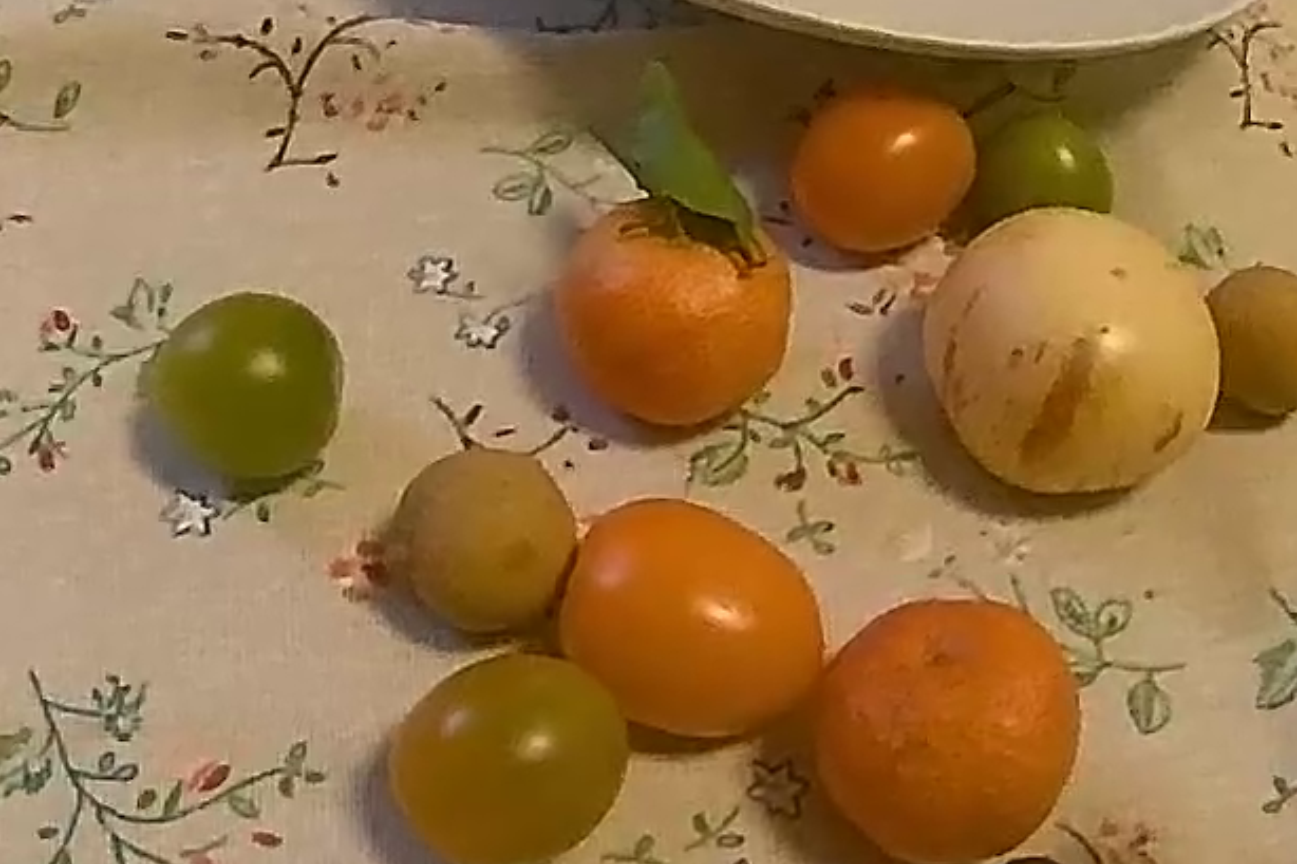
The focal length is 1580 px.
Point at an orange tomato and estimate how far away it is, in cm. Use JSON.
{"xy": [693, 613], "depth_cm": 21.4}
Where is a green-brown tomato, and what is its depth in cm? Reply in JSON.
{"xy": [508, 761], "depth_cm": 20.3}
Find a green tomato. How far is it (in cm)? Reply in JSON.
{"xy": [243, 381], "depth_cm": 23.8}
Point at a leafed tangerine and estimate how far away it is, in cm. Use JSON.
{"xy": [677, 324], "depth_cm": 24.2}
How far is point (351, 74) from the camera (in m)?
0.295
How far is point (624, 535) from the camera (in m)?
0.220
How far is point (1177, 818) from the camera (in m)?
0.222
